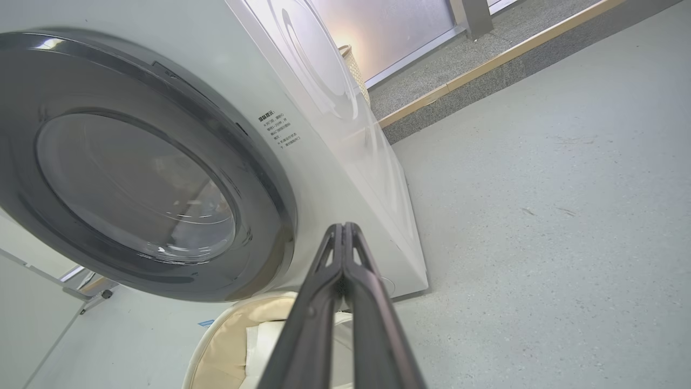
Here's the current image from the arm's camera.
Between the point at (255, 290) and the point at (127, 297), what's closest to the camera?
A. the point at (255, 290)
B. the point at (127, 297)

A. the point at (255, 290)

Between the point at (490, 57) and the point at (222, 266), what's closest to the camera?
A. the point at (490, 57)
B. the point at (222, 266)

B. the point at (222, 266)

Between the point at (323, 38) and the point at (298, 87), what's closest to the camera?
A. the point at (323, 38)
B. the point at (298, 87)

B. the point at (298, 87)

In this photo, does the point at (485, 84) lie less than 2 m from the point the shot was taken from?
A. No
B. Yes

B. Yes

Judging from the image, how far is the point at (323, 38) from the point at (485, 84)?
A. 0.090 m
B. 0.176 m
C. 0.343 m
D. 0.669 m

D. 0.669 m

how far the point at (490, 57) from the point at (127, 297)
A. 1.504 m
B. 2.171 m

B. 2.171 m

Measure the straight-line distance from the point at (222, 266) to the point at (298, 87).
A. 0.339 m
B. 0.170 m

A. 0.339 m

